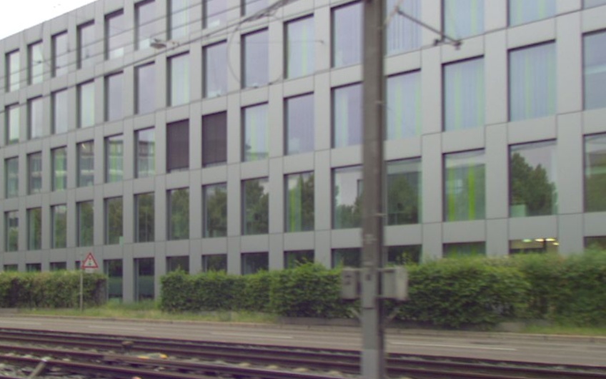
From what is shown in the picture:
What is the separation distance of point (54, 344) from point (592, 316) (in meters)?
14.3

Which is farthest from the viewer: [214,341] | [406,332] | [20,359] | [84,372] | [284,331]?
[284,331]

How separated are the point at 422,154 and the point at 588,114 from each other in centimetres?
599

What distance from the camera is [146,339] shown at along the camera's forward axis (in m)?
20.0

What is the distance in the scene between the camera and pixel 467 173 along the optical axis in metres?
29.7

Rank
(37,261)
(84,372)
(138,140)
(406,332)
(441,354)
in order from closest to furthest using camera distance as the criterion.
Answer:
(84,372) < (441,354) < (406,332) < (138,140) < (37,261)

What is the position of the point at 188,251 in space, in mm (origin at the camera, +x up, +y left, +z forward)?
(-3050, 5921, 36362)

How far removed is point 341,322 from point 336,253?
914 centimetres

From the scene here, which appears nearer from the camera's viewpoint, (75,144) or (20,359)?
(20,359)

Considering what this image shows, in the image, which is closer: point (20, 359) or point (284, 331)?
point (20, 359)

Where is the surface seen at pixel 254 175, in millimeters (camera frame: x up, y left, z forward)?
(647, 2411, 34766)

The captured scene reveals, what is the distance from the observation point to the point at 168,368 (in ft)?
39.4

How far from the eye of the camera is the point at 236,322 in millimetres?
25470

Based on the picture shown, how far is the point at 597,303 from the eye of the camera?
2036 cm

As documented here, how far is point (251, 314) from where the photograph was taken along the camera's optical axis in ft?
88.3

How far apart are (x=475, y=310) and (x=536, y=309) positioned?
1.92m

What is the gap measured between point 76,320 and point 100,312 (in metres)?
2.11

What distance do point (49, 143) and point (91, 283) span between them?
14908mm

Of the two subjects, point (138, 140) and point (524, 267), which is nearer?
point (524, 267)

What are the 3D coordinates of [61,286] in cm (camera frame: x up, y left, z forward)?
(-445, 1162, 3300)

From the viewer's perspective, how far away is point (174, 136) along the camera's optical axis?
37727mm

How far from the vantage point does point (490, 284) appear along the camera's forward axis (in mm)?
20500

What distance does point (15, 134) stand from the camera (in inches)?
1830
